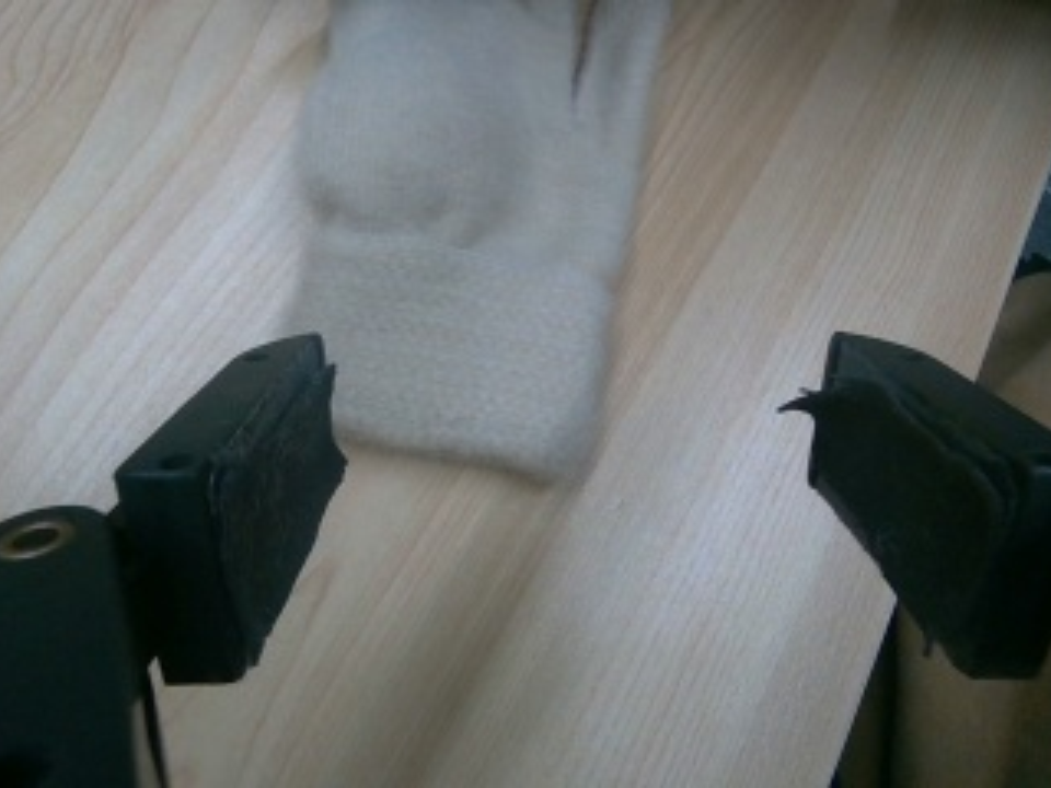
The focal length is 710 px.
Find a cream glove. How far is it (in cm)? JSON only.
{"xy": [477, 113], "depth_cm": 17.7}
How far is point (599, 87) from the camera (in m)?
0.201
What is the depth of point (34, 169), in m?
0.182
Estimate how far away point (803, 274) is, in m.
0.204
